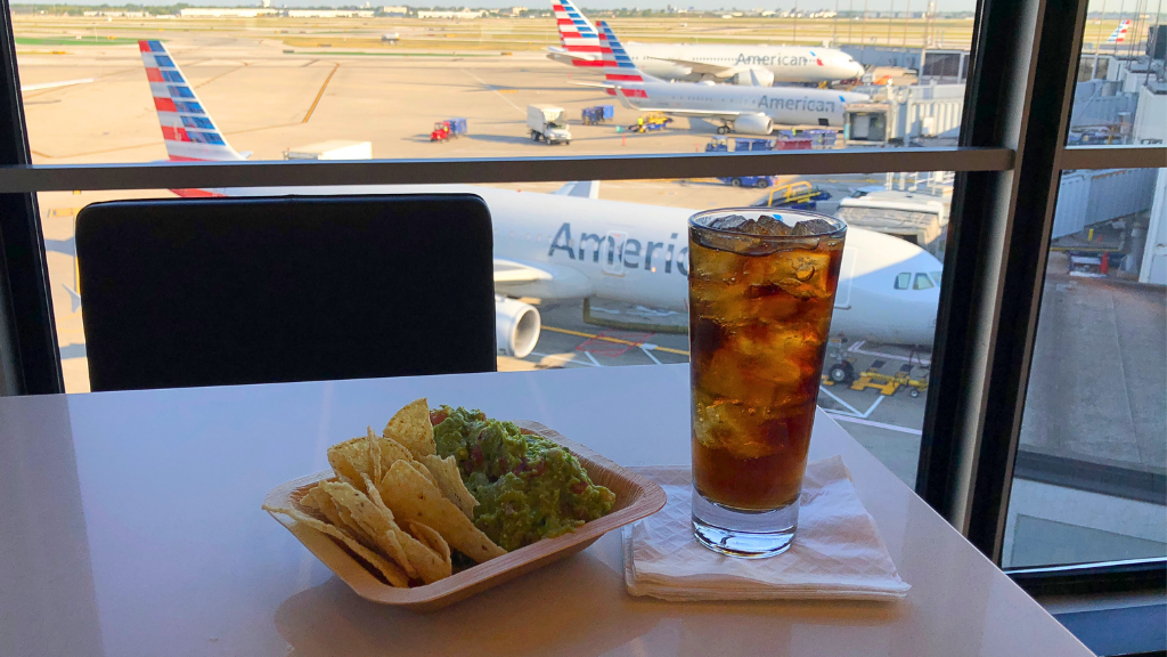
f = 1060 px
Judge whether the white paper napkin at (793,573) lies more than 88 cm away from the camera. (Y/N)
N
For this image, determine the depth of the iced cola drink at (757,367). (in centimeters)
around 47.5 cm
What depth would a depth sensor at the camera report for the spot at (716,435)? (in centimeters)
around 48.7 cm
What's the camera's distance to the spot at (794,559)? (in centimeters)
around 49.0 cm
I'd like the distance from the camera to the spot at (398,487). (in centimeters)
around 46.3 cm
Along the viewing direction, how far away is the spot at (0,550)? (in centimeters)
around 50.2 cm
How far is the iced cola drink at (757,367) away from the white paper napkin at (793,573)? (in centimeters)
around 9.5 cm
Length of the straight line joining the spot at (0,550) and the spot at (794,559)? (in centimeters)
around 37.2 cm
